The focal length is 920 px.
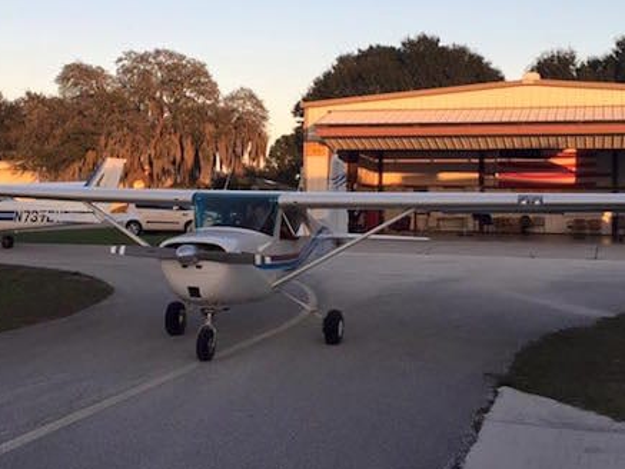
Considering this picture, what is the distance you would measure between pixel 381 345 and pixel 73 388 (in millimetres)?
4731

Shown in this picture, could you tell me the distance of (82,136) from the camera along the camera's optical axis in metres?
57.8

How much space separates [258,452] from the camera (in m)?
7.33

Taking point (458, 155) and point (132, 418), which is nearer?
point (132, 418)

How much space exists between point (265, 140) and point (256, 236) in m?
46.7

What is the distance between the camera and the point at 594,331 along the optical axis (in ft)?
46.3

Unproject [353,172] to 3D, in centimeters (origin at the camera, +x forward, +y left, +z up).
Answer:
(4338, -196, 295)

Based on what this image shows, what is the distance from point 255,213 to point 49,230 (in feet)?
112

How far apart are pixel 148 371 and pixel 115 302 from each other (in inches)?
269

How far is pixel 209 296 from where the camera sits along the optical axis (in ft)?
37.0

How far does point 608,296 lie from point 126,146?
138ft

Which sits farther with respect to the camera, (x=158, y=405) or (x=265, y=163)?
(x=265, y=163)

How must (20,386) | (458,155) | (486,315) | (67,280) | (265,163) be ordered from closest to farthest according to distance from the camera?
(20,386) < (486,315) < (67,280) < (458,155) < (265,163)

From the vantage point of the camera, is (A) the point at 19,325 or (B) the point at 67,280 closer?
(A) the point at 19,325

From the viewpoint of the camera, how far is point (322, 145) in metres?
40.4

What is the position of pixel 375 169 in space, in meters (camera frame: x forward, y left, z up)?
(46.71, -3.20, 3.32)

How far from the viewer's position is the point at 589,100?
38.4m

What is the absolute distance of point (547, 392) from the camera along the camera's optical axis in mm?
9789

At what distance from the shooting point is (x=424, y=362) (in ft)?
38.1

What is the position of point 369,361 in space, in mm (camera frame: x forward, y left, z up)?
(11688, -715, -1581)

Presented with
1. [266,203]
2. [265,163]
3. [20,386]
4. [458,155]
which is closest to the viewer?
[20,386]

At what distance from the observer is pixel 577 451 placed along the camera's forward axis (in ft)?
24.7

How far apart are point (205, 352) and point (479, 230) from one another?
3482 cm
